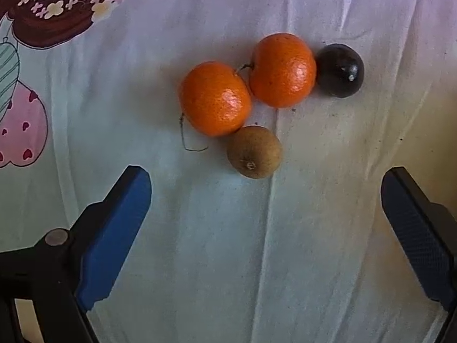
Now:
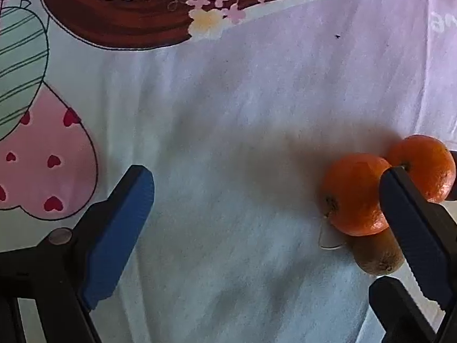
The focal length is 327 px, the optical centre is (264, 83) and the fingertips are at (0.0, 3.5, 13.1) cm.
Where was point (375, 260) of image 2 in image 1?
[237, 157]
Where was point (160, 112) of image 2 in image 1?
[79, 75]
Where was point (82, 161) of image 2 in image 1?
[40, 120]
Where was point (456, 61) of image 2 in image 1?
out of view
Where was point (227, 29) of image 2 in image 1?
[114, 8]
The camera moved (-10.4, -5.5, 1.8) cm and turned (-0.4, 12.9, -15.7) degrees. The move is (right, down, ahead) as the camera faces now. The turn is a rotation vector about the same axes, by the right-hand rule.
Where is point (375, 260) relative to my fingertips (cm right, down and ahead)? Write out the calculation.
Same point in image 1: (237, 157)
Lens distortion: too large to triangulate
Depth by eye: about 12.6 cm
Right of the camera: about 5.1 cm
Down from the camera: about 8.0 cm
Offset = (right, down, depth) - fingertips = (5.1, 8.0, 12.6) - (0.0, 3.5, 13.1) = (5.1, 4.5, -0.5) cm
Between the fingers? no
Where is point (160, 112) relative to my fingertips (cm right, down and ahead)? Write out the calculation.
Same point in image 1: (79, 75)
Lens distortion: too large to triangulate
Depth by eye: about 13.5 cm
Right of the camera = (x - centre x) * depth / focal length = (160 - 264) * 13.5 / 327 = -4.3 cm
Down from the camera = (y - centre y) * depth / focal length = (112 - 83) * 13.5 / 327 = 1.2 cm
Offset = (right, down, depth) - fingertips = (-4.3, 1.2, 13.5) - (0.0, 3.5, 13.1) = (-4.3, -2.3, 0.4) cm
Between the fingers? no
